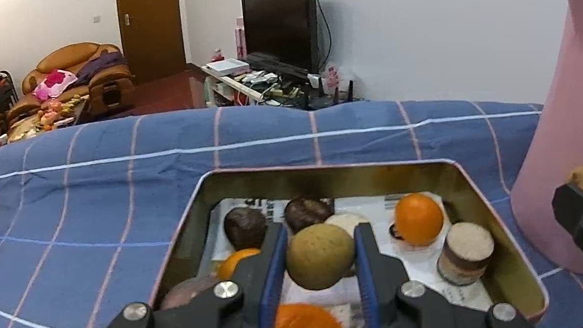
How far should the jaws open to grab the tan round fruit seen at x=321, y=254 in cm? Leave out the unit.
2.6
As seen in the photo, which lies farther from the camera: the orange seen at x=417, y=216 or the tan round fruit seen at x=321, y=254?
orange
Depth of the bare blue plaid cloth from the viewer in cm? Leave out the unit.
22.8
